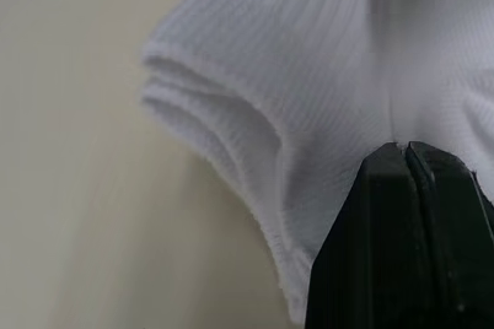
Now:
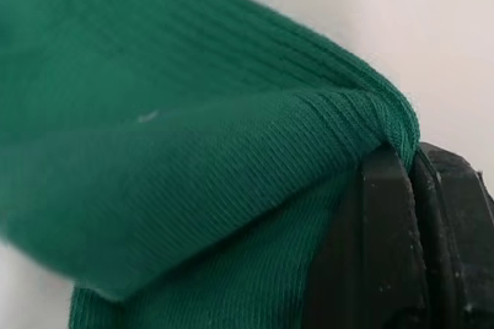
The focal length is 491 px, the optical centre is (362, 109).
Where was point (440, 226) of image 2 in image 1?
on the gripper
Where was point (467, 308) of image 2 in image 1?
on the gripper
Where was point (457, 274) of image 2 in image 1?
on the gripper
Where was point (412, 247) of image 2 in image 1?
on the gripper
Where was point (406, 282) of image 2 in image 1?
on the gripper
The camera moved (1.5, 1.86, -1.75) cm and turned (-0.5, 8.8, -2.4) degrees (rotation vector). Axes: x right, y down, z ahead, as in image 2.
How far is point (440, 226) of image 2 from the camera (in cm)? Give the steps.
In image 1: it moves with the camera, so can't triangulate
Depth by eye ~ 6.6 cm
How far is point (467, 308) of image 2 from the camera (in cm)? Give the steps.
In image 1: it moves with the camera, so can't triangulate
Depth by eye ~ 5.6 cm
